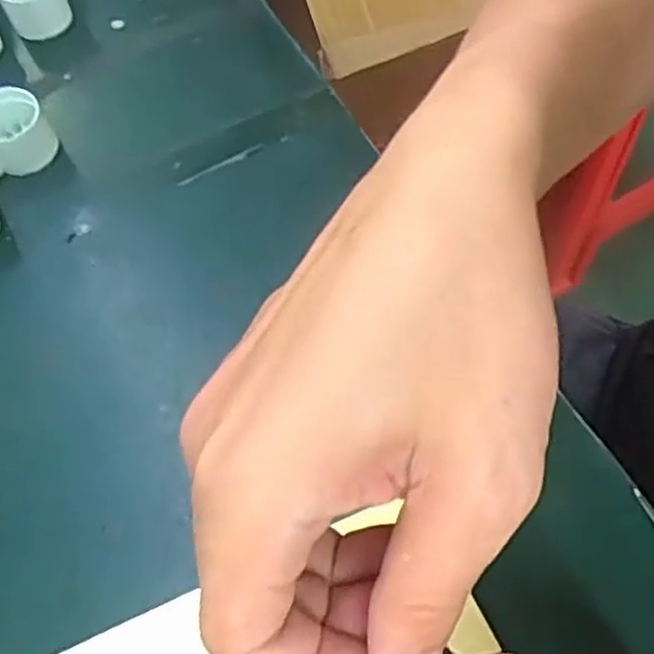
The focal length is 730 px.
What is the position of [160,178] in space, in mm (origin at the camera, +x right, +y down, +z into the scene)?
(-99, -88, 439)

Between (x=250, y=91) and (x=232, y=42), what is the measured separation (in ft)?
0.147

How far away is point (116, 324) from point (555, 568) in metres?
0.257

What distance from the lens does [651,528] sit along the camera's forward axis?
0.333 metres

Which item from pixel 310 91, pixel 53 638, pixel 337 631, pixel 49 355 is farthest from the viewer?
pixel 310 91

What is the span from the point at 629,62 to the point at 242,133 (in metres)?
0.250

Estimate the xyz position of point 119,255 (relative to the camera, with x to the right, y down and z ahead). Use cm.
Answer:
(-11.7, -4.0, 42.0)

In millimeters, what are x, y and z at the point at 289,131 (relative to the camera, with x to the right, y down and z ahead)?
(-23, -119, 448)

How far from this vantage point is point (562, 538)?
33.8cm

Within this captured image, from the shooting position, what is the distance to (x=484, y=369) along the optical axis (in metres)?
0.154

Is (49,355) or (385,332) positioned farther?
(49,355)

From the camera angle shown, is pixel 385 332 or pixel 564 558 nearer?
pixel 385 332

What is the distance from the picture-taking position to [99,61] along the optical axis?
493mm

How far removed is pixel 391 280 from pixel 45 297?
312 mm

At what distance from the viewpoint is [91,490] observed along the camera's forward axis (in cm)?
36.3

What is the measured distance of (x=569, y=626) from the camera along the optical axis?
33.2 cm

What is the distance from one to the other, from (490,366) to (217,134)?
0.339 metres

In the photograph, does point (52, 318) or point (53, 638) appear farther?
point (52, 318)

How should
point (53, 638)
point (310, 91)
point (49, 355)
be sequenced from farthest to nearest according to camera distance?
1. point (310, 91)
2. point (49, 355)
3. point (53, 638)

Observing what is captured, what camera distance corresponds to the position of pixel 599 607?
0.331m

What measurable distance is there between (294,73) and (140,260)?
0.159 m

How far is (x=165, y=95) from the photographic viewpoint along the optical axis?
1.547ft

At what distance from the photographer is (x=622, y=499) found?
338 mm
